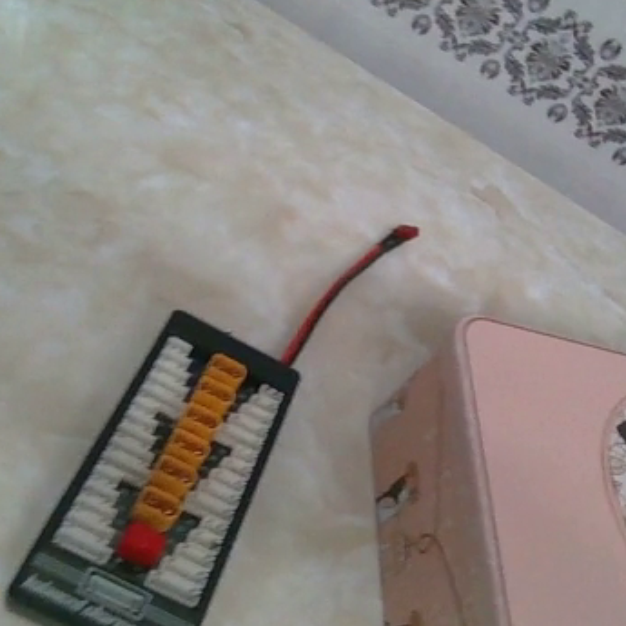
The connector board near (158, 496) is, relative to the gripper in this image, on the left.
Increasing the gripper's distance from the pink tin near (543, 541) requires a lateral move to the left.
